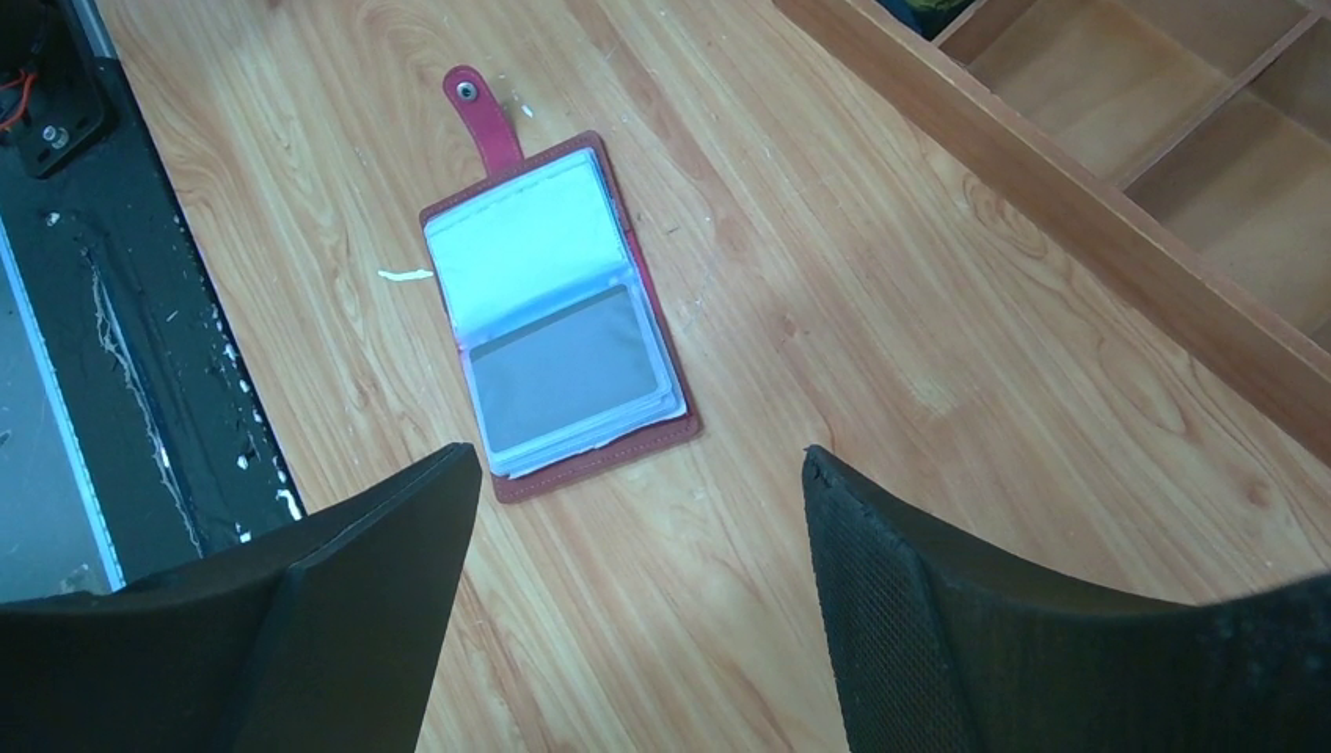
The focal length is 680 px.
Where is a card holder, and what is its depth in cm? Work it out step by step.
Position in the image: (565, 349)
Endpoints: (467, 66), (601, 469)
Apparent size = √((601 − 467)² + (469 − 66)²) = 425 px
True size ≈ 20.6 cm
Distance = focal length × true size / apparent size = 680 × 20.6 / 425 = 33.0 cm
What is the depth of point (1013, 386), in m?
0.271
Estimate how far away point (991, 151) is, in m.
0.259
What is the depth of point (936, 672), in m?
0.076
